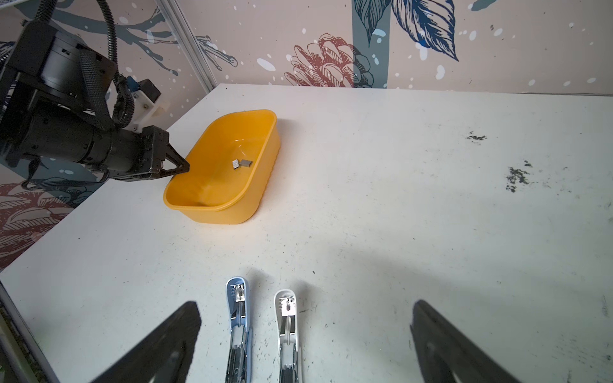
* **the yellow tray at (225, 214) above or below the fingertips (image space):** above
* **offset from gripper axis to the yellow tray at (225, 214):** 122 millimetres to the left, 100 millimetres down
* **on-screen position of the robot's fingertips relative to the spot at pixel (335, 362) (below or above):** above
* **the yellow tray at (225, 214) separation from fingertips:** 275 millimetres
